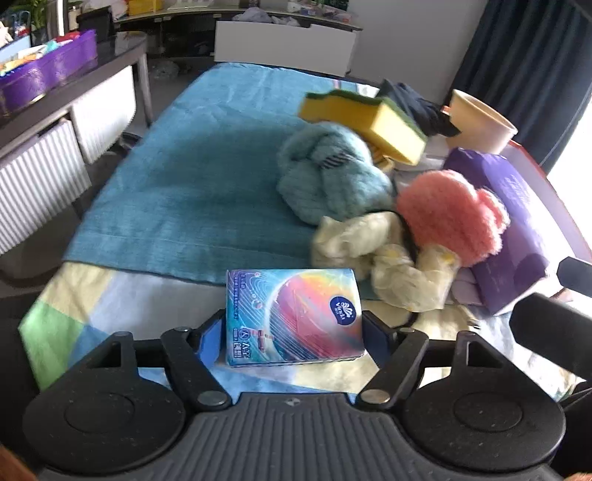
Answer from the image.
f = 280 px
what is distance of the small colourful tissue pack seen at (292,318) to the camera
13.1cm
Give the depth of the blue towel seen at (192,185) relative to the camera.
21.8cm
Which is at less depth: the cream scrunchie seen at (388,266) or point (372,388)?
point (372,388)
depth of point (193,381)
6.5cm
What depth would a depth sensor at the camera report for point (230,327)?
12.4cm
How far from the camera would you say point (157,51) is?
100.9cm
depth from camera for the yellow sponge seen at (366,122)
17.0cm
